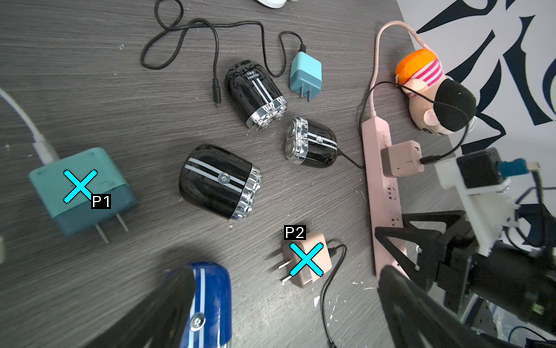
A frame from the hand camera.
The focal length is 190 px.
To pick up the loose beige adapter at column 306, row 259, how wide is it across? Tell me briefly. Best guess: 0.050 m.
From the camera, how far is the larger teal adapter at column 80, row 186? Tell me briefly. Approximately 0.130 m.
